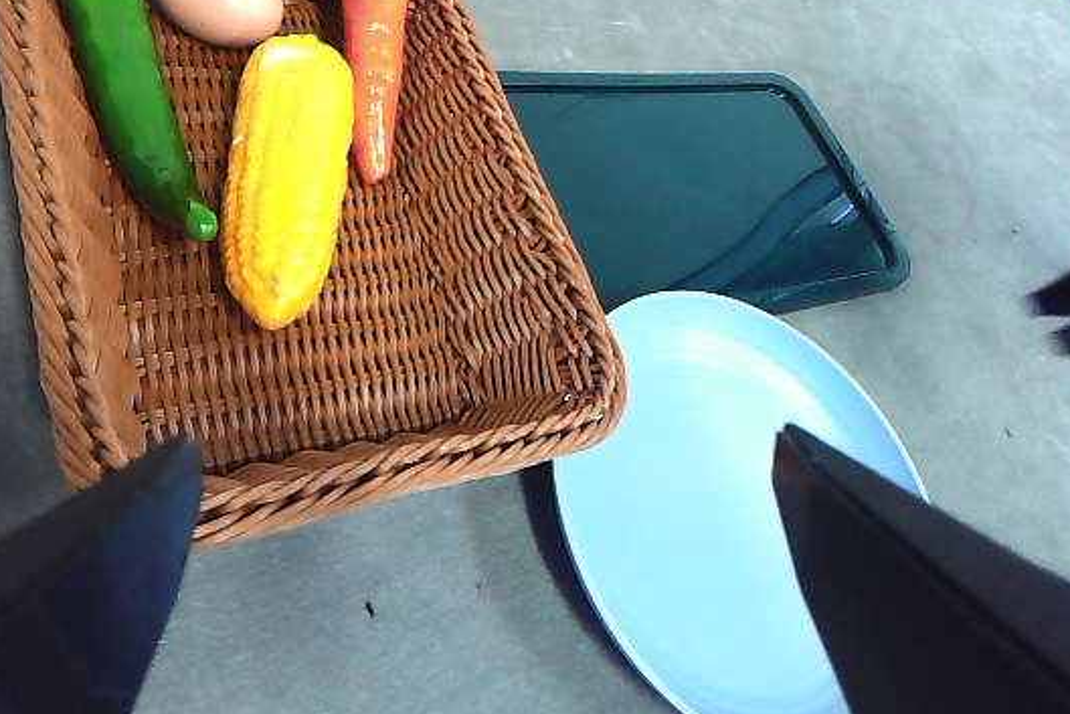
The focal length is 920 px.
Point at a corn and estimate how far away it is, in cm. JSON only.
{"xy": [294, 122], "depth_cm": 35.9}
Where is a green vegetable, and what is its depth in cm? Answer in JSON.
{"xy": [104, 9], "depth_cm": 36.9}
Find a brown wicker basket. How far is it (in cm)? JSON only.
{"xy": [456, 354], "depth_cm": 38.6}
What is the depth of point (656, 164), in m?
0.522
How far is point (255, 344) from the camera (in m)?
0.348
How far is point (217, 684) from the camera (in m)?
0.292
